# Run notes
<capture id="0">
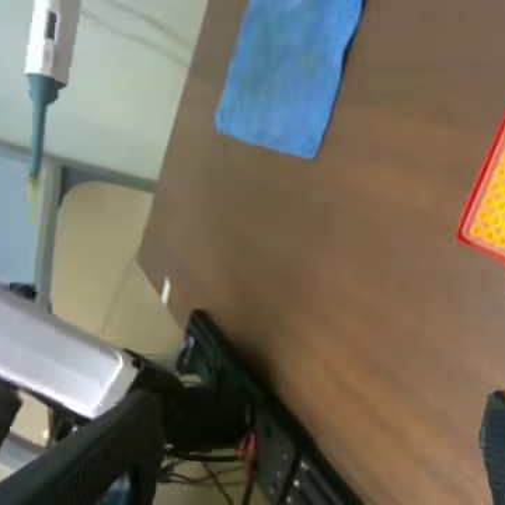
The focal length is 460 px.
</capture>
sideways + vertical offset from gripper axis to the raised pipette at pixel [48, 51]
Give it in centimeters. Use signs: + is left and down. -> 23.5, -4.4
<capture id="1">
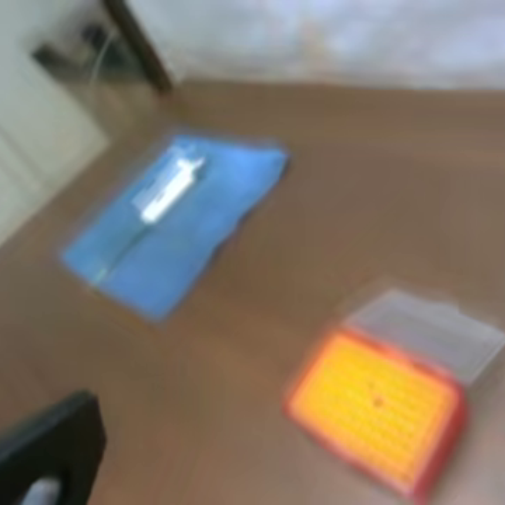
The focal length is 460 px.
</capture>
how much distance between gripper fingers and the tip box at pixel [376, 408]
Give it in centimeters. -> 27.0
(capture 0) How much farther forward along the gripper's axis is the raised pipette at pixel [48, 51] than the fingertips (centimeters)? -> 34.0
